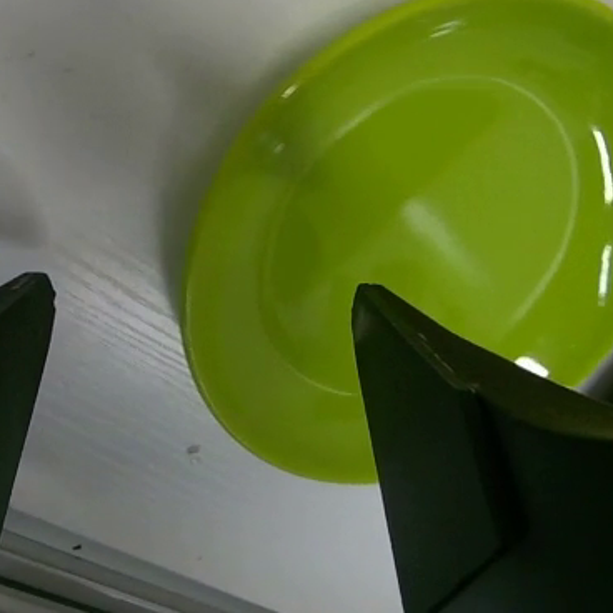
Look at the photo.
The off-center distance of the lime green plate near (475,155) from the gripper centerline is 7.4 cm right.
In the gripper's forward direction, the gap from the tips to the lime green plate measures 4.5 cm.
